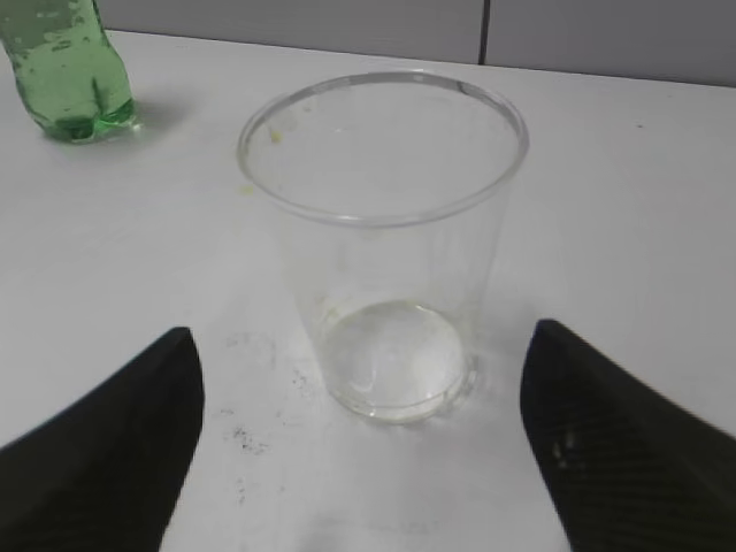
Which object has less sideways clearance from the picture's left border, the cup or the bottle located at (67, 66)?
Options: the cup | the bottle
the bottle
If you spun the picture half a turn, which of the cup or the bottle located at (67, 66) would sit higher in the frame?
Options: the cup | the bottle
the cup
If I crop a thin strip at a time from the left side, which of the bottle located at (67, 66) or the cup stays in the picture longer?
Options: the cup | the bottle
the cup
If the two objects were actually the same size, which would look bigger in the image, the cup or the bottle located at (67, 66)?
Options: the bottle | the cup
the cup
